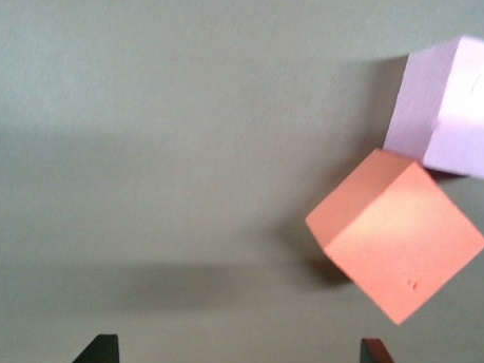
To fit around the laid orange block at <387, 226>, the fingers should spread 0.078 m.
Along the camera's viewing axis, the laid orange block at <387, 226> is 0.198 m out.
The straight-line distance between the pink cube at <481, 111> and the laid orange block at <387, 226> is 0.069 m.
